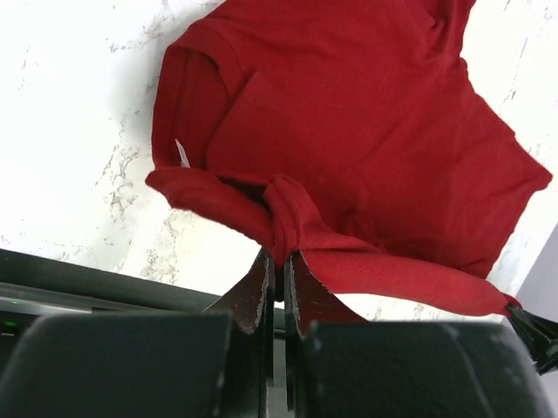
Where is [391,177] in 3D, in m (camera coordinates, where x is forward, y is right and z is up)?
(0.388, 0.123, 0.038)

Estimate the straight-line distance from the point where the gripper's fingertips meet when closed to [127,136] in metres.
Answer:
0.159

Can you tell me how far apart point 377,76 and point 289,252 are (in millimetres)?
265

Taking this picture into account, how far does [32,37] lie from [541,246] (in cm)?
89.1

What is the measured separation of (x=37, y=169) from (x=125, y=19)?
0.112m

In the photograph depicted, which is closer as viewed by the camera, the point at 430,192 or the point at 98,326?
the point at 98,326

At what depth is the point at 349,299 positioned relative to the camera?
434mm

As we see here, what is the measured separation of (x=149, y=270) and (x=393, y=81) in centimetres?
29.3

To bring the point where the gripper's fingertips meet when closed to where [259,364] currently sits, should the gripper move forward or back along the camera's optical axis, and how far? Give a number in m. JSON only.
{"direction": "back", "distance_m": 0.099}

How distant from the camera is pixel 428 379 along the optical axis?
0.030 m

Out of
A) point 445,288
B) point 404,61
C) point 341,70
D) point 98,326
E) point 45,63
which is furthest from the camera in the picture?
point 445,288

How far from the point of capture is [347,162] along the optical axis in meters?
0.349

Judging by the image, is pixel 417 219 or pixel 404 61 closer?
pixel 404 61

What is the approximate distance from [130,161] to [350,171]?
211 mm

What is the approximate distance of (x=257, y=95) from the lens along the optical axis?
0.276 meters

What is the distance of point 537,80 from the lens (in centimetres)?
49.5

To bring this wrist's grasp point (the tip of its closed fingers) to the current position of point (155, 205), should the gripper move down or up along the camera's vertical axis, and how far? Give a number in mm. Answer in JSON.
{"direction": "up", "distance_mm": 23}

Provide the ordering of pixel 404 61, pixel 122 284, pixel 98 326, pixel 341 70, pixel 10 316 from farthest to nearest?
pixel 404 61 → pixel 341 70 → pixel 122 284 → pixel 10 316 → pixel 98 326

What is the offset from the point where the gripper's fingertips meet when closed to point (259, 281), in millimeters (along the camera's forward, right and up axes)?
(-50, -5, -2)

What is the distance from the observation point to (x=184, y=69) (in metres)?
0.242

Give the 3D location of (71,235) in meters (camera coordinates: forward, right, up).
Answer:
(0.242, -0.152, -0.018)

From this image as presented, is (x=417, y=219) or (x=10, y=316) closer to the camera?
(x=10, y=316)

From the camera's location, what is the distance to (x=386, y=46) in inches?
12.67

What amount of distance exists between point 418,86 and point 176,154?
0.873ft

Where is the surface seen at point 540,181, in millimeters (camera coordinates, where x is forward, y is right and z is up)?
(564, 429, 48)

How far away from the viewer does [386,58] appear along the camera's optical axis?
1.077 ft

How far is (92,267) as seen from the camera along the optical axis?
25.8cm
